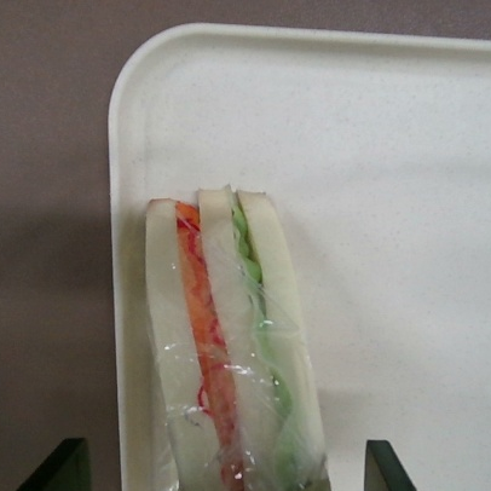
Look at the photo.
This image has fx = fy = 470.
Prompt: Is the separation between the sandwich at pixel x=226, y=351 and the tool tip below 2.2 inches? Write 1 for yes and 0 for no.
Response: 1

